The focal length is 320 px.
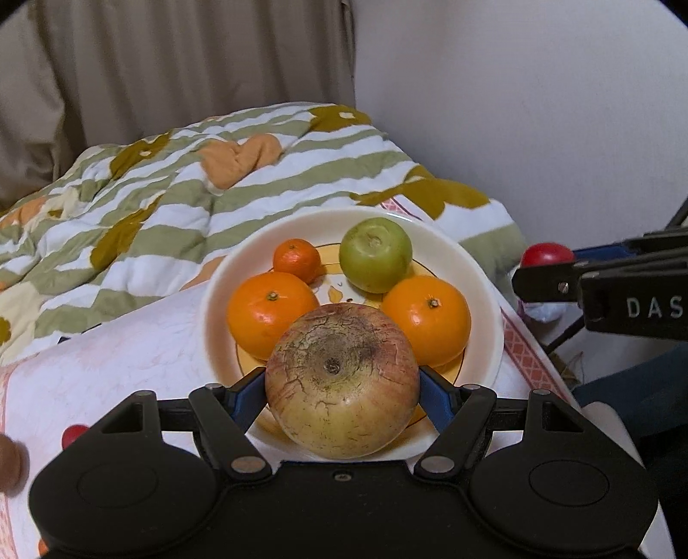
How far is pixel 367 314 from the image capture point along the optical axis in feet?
0.449

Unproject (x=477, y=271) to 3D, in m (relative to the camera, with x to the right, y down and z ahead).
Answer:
(0.097, -0.020, 0.219)

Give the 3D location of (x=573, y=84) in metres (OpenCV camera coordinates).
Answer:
(0.424, -0.397, 0.375)

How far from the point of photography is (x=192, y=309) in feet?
0.792

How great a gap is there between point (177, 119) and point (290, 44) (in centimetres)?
54.0

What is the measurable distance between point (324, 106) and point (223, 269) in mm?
969

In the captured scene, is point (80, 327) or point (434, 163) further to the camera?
point (434, 163)

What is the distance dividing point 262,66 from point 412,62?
615 millimetres

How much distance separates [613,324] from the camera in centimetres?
7.3

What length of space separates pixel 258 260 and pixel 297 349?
132 mm

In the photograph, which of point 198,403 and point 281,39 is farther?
point 281,39

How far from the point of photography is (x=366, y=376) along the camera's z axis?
11.7cm

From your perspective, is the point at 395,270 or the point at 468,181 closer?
the point at 395,270

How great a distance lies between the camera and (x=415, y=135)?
0.898m

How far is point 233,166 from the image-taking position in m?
0.680

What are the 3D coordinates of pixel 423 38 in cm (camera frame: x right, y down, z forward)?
(21.8, -71.7, 64.6)

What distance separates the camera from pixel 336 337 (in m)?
0.129

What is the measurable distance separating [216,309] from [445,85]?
824 millimetres

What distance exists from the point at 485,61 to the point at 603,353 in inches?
28.12

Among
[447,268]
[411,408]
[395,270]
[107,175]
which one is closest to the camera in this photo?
[411,408]

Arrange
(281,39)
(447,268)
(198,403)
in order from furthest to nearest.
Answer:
(281,39) > (447,268) > (198,403)

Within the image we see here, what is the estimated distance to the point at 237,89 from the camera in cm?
102.6

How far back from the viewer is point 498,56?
491mm
